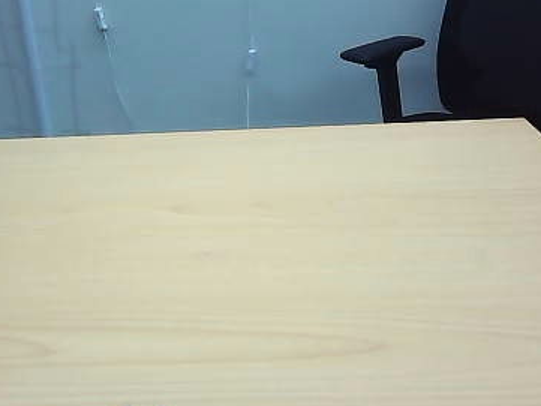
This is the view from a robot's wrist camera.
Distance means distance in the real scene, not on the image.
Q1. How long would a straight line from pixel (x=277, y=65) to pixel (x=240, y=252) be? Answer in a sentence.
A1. The actual distance between pixel (x=277, y=65) and pixel (x=240, y=252) is close to 141.4 centimetres.

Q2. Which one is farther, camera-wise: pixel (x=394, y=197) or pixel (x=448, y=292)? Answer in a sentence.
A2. Looking at pixel (x=394, y=197) and pixel (x=448, y=292), the one further back is pixel (x=394, y=197).

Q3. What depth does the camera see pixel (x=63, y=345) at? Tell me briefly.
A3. Pixel (x=63, y=345) has a depth from the camera of 39.7 centimetres.

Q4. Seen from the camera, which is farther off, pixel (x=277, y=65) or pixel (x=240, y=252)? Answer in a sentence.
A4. Between pixel (x=277, y=65) and pixel (x=240, y=252), the more distant from the lens is pixel (x=277, y=65).

